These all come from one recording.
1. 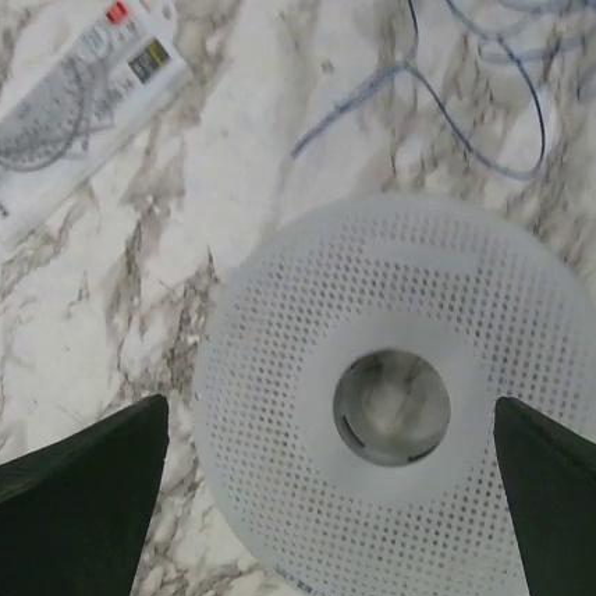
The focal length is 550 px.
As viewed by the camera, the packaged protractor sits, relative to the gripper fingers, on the left.
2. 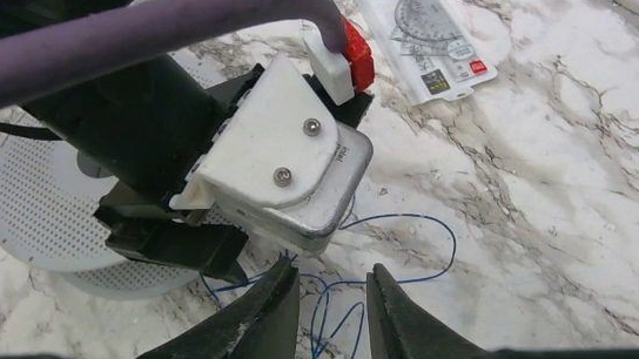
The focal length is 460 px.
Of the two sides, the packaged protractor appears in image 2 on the right.
